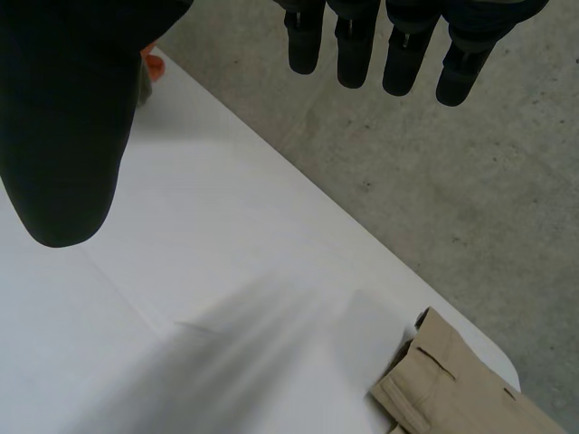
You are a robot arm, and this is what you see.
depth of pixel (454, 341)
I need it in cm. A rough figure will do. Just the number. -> 42
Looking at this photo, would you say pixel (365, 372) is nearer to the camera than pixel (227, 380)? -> no
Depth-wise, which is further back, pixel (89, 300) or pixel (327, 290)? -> pixel (327, 290)
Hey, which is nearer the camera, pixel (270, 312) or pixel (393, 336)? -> pixel (270, 312)
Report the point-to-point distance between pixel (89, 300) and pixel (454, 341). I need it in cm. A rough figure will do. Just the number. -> 39
